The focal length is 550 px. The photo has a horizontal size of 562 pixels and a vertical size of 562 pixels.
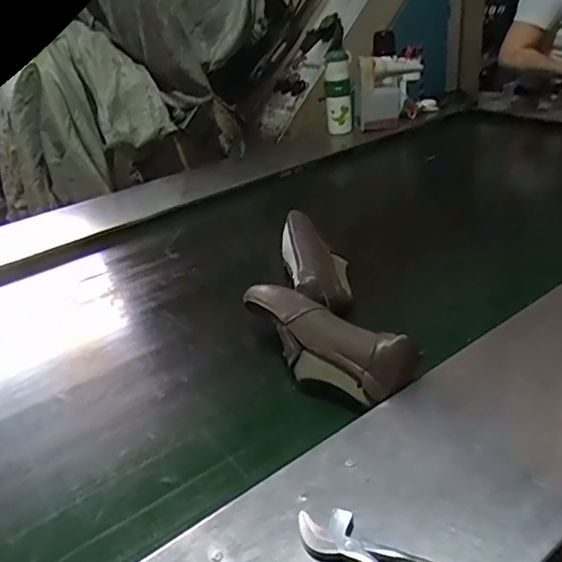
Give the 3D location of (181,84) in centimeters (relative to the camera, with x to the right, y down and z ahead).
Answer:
(-29.1, -57.2, 161.5)

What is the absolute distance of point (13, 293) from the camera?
0.99 m

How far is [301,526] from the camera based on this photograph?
0.49 meters

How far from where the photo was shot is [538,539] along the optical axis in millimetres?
467

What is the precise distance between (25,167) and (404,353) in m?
1.48

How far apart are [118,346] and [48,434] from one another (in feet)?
0.61

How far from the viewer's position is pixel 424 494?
1.711 ft

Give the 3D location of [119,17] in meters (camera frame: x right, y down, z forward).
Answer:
(-0.467, -0.762, 1.604)

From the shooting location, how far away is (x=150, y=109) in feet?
5.22

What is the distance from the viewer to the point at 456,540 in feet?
1.56

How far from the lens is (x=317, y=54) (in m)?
1.73

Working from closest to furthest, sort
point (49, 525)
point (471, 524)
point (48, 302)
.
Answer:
point (471, 524) → point (49, 525) → point (48, 302)

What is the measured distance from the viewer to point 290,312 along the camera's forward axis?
747 mm

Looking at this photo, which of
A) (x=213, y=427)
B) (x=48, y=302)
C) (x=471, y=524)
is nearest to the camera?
(x=471, y=524)

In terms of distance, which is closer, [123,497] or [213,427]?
[123,497]

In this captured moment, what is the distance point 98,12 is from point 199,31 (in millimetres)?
324

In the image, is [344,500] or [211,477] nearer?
[344,500]

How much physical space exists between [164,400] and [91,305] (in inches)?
11.91

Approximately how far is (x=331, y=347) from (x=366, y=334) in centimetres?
4.6

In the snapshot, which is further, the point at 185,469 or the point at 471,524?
the point at 185,469

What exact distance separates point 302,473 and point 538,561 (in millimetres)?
215

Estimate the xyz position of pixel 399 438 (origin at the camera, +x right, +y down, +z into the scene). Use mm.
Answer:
(123, 164, 575)

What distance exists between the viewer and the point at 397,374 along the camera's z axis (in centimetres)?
65.8
